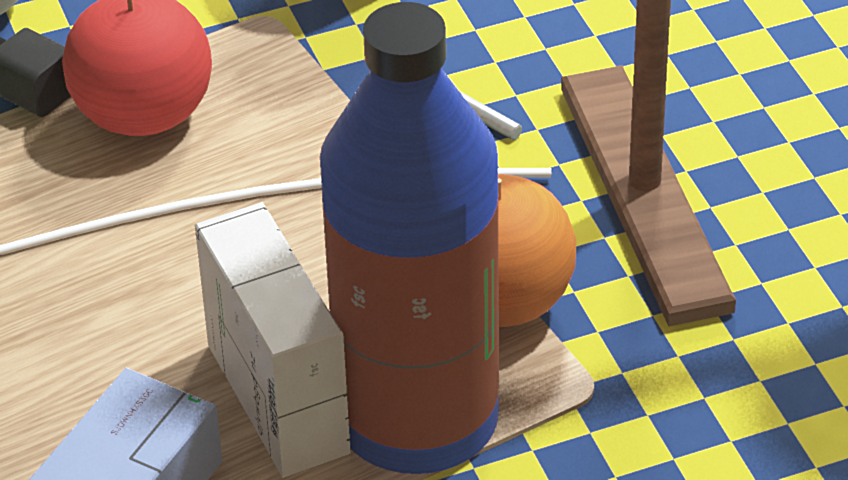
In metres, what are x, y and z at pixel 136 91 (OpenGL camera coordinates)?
(-0.128, 0.066, -1.201)

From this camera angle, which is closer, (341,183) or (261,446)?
(341,183)

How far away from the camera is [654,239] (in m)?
1.173

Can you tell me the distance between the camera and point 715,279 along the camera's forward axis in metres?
1.154

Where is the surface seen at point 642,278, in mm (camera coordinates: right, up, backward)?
(95, -17, -1173)

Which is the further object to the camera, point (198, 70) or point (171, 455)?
point (198, 70)

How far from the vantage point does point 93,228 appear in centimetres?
119.5

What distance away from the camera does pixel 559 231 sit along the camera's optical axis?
1120mm

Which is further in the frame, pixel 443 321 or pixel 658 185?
pixel 658 185

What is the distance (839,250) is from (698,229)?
0.209 feet

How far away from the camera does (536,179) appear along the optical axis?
1219 millimetres

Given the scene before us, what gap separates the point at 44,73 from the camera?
1237mm

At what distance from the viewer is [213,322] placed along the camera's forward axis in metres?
1.120

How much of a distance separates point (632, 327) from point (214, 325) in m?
0.179

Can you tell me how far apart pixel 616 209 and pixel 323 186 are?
0.733 feet

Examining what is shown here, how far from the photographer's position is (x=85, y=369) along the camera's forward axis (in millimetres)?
1137

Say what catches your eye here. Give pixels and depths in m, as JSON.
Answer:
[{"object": "bottle", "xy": [413, 252], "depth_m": 1.004}, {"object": "plug", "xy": [32, 72], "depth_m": 1.235}]

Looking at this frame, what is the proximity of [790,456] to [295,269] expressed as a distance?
0.216 metres
